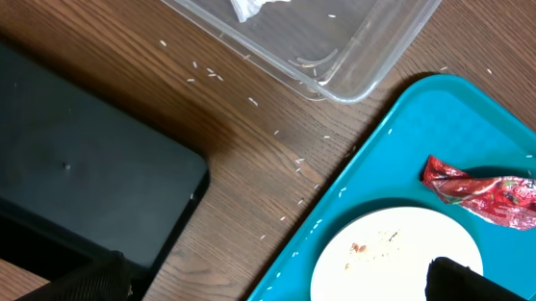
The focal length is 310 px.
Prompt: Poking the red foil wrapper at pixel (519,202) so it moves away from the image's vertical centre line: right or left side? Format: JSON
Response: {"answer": "left"}

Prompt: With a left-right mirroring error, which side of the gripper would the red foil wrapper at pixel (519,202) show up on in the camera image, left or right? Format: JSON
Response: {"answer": "left"}

